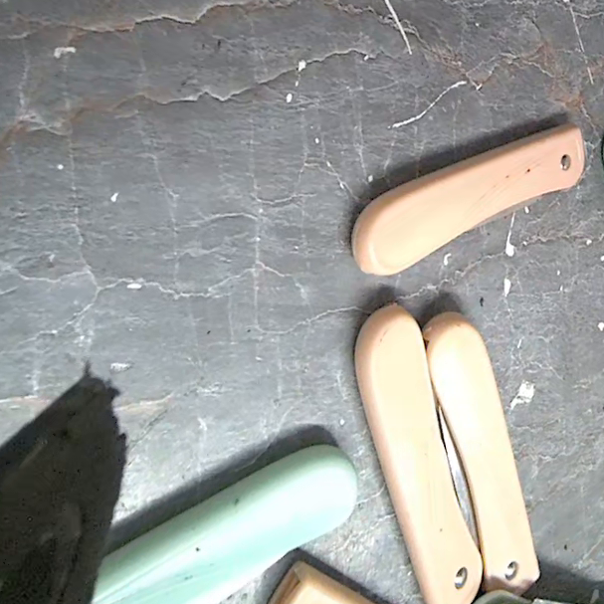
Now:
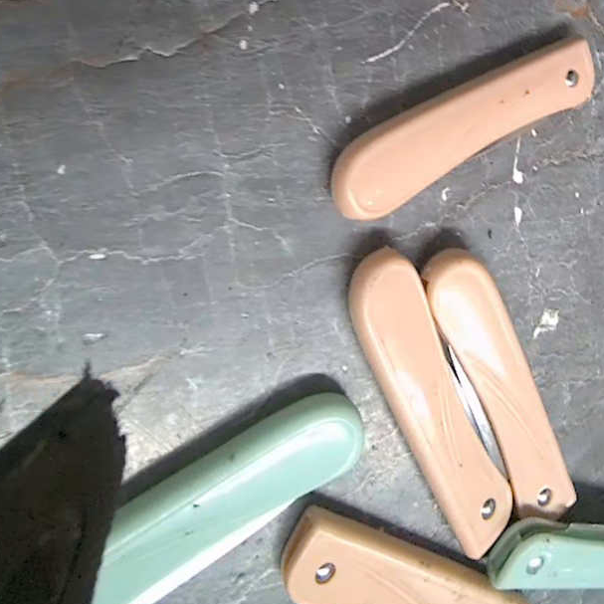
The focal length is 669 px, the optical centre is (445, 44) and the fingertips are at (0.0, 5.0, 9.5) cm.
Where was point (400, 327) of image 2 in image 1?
[399, 384]
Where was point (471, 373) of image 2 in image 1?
[456, 437]
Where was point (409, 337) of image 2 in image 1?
[406, 394]
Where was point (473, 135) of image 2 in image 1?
[479, 205]
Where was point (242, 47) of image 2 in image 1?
[287, 100]
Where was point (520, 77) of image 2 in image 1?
[524, 155]
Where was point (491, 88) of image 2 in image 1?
[498, 163]
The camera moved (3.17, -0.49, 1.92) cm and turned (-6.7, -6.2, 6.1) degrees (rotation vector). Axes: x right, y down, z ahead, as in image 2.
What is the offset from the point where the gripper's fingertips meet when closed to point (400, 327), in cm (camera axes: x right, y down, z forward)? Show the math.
Match in image 1: (399, 384)
Lens distortion: small
With the camera's turn undone = (399, 384) rotated by (6.7, 6.2, -6.1) degrees = (502, 290)
Parallax in x = 502 - 400 = 102 px
Pixels from centre = 502 - 445 = 57 px
Depth = (focal length × move right - pixels from centre × move ahead) / parallax = (669 × 3.17 - 57 × 1.92) / 102 = (2120.73 - 109.44) / 102 = 2011.29 / 102 = 19.7 cm
Right of the camera ≈ -1.3 cm
Down from the camera ≈ 7.8 cm
Offset = (right, down, depth) - fingertips = (-1.3, 7.8, 19.7) - (0.0, 5.0, 9.5) = (-1.3, 2.8, 10.2) cm
Between the fingers? no
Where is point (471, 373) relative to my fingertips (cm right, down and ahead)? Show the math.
Match in image 1: (456, 437)
Lens distortion: small
With the camera's turn undone = (456, 437) rotated by (6.7, 6.2, -6.1) degrees = (562, 335)
Parallax in x = 562 - 471 = 91 px
Pixels from centre = 562 - 445 = 117 px
Depth = (focal length × move right - pixels from centre × move ahead) / parallax = (669 × 3.17 - 117 × 1.92) / 91 = (2120.73 - 224.64) / 91 = 1896.09 / 91 = 20.8 cm
Right of the camera ≈ 0.8 cm
Down from the camera ≈ 9.6 cm
Offset = (right, down, depth) - fingertips = (0.8, 9.6, 20.8) - (0.0, 5.0, 9.5) = (0.8, 4.6, 11.3) cm
Between the fingers? no
